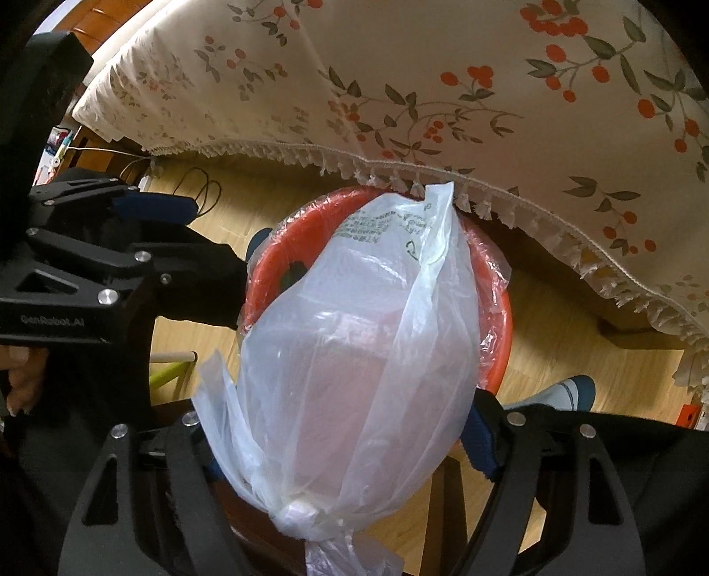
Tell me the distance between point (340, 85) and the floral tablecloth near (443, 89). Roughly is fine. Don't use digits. Seven centimetres
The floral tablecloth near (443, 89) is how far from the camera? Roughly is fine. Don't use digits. Twelve centimetres
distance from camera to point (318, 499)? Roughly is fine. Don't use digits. Six centimetres
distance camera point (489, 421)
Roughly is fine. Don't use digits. Eight centimetres
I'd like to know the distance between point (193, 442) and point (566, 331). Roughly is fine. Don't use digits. Sixty-two centimetres
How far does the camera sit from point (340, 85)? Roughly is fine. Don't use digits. Fifteen centimetres
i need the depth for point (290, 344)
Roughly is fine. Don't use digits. Seven centimetres
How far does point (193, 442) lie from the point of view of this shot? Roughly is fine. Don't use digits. Six centimetres
